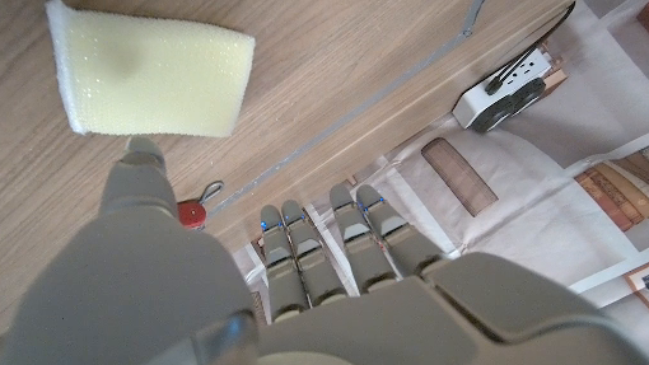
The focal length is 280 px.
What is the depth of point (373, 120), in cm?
43.1
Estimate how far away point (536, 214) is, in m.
0.499
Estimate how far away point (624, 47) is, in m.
0.483
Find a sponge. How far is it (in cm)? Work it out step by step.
Pixel: (153, 73)
Edge pixels: (129, 134), (151, 19)
Size in pixels = √((151 - 129)² + (134 - 19)²) = 117 px
Actual size ≈ 7.2 cm
Distance = focal length · actual size / size in pixels = 280 · 7.2 / 117 = 17.2 cm
